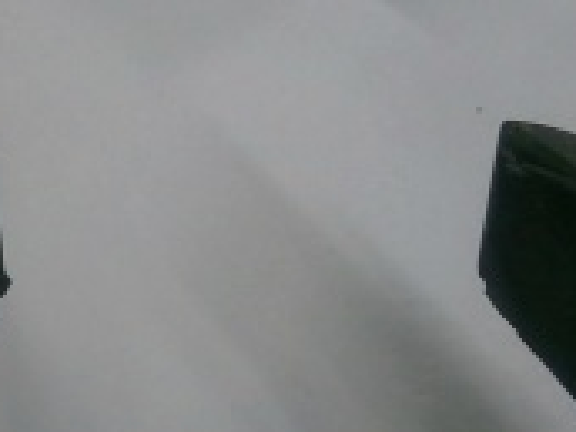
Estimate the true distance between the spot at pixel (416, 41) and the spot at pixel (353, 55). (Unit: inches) Around 0.5 in, point to point.
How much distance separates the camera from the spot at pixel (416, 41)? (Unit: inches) The spot at pixel (416, 41) sits about 6.4 in away.
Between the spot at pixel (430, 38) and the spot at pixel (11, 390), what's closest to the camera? It's the spot at pixel (11, 390).
